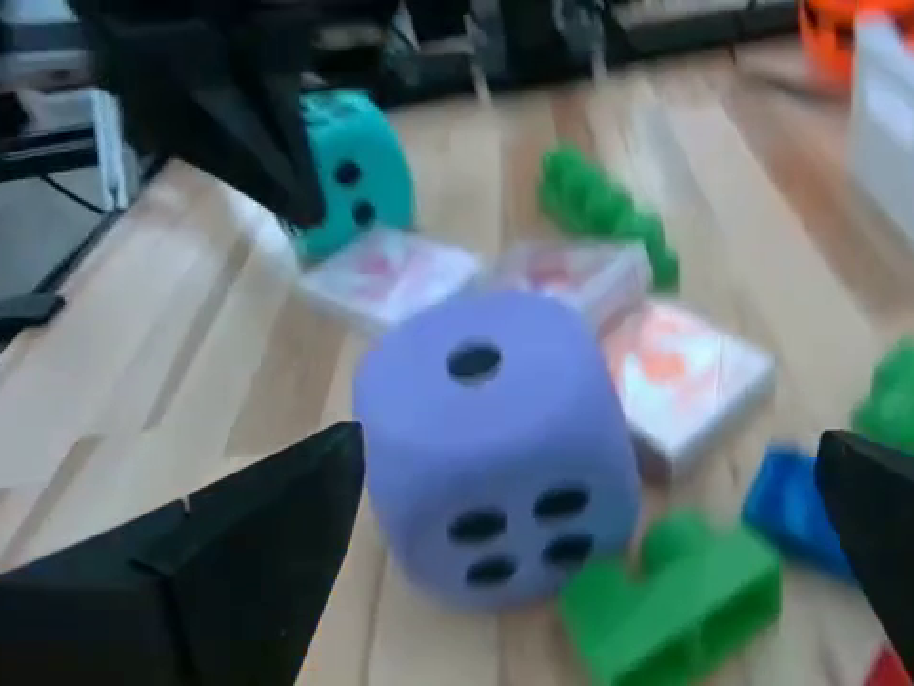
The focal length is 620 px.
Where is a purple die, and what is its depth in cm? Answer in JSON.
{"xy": [503, 484], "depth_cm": 17.1}
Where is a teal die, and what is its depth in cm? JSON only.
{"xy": [364, 170], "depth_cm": 37.2}
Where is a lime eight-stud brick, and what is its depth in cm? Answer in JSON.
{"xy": [587, 206], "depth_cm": 34.1}
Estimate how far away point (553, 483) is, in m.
0.18
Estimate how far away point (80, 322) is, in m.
0.40
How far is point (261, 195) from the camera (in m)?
0.23
